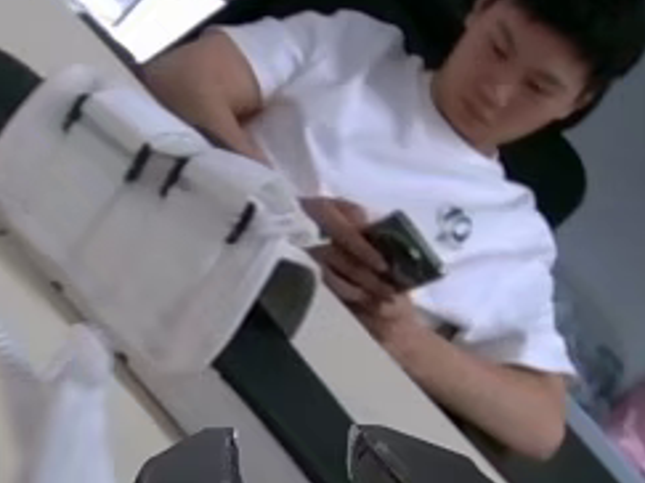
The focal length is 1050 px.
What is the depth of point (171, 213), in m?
0.350
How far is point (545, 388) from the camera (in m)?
1.209
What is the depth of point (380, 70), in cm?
122.9
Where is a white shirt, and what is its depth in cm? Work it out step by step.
Location: (349, 123)
Edges: (273, 22), (561, 372)
Size in the image = sqrt((561 - 273)^2 + (372 - 22)^2) = 453 px
Real size ≈ 53.3 cm
Distance from the camera = focal length * real size / size in the image = 1050 * 53.3 / 453 = 123.5 cm
